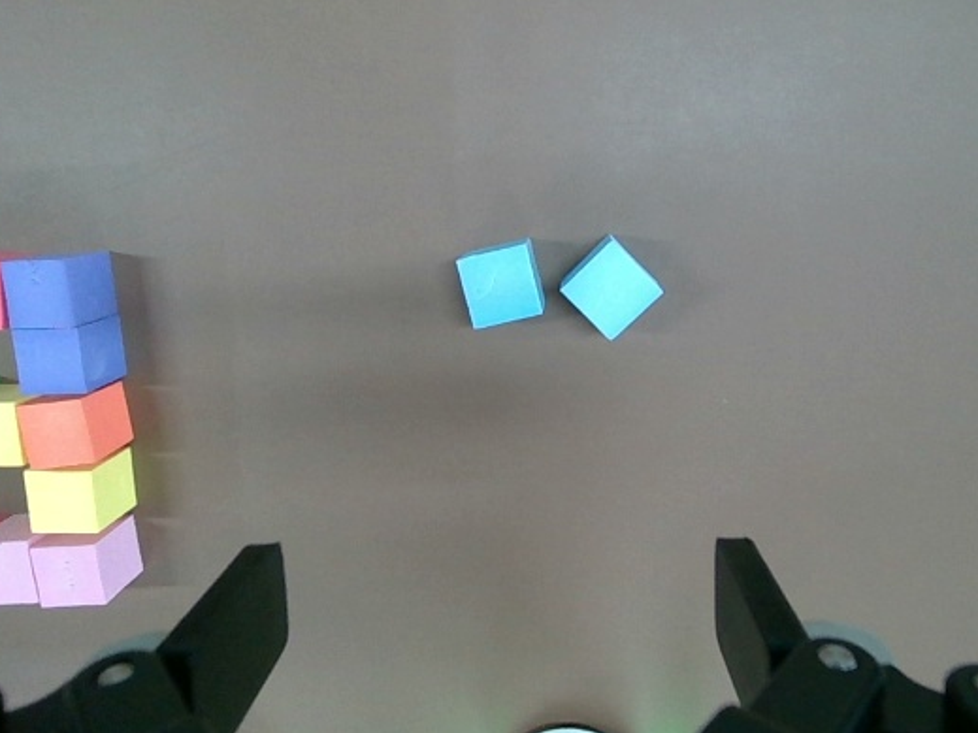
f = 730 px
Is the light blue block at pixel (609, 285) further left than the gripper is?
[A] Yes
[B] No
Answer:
[B] No
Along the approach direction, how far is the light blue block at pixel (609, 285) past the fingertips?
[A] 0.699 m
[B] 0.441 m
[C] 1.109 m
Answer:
[B] 0.441 m
